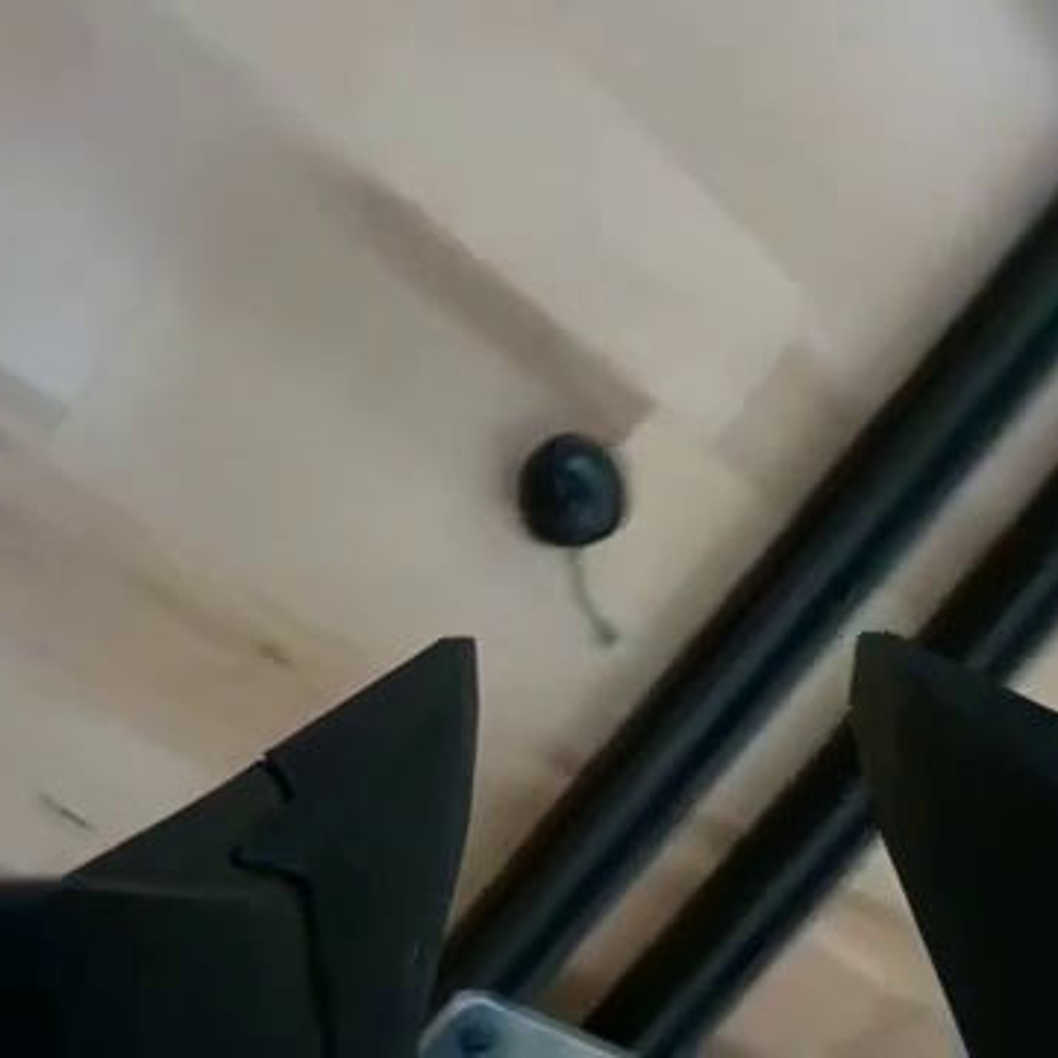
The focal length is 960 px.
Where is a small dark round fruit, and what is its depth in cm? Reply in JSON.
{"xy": [574, 489], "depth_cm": 20.8}
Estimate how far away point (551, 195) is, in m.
0.205
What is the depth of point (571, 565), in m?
0.233
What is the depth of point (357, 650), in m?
0.226
